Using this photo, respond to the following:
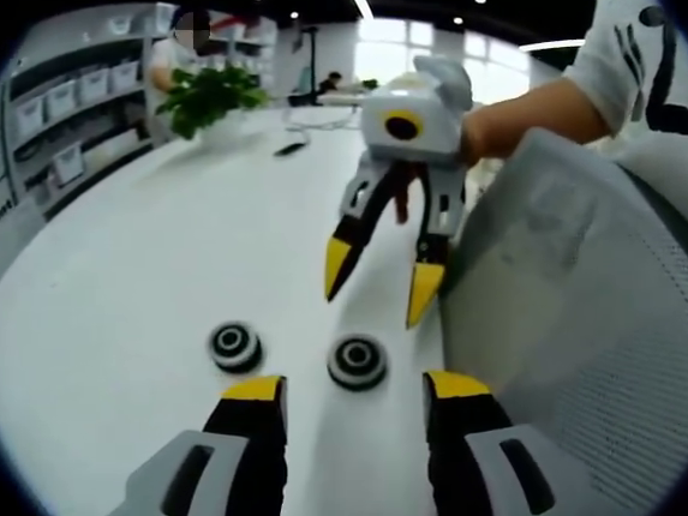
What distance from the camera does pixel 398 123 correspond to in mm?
156

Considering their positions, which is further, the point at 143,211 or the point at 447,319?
the point at 143,211

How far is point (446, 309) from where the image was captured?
26.6 centimetres

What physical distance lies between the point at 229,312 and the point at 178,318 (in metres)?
0.059

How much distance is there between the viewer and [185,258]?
0.283 m

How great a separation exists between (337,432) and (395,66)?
15.920 feet

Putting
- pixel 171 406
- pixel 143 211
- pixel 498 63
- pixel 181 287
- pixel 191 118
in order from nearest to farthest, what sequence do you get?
pixel 171 406
pixel 181 287
pixel 143 211
pixel 191 118
pixel 498 63

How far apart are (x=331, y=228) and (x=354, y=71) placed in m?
4.596

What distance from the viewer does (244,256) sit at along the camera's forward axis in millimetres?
288

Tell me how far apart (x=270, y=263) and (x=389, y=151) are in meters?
0.174

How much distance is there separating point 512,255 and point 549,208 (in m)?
0.058

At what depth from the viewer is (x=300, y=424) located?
0.147 metres

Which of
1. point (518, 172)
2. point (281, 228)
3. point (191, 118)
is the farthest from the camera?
point (191, 118)

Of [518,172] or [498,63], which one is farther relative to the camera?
[498,63]

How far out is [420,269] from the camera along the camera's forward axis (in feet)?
0.576

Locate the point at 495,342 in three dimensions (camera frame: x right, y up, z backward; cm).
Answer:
(13.3, -7.5, -18.8)

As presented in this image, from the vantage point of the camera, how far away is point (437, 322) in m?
0.217

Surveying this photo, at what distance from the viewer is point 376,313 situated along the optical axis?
22.6 centimetres

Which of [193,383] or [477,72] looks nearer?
[193,383]

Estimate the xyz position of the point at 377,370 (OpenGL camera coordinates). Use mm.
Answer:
(23, -79, -167)

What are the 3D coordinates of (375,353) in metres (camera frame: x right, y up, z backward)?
(0.022, -0.070, -0.176)

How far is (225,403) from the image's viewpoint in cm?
7.7

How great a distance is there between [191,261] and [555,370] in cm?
38.5
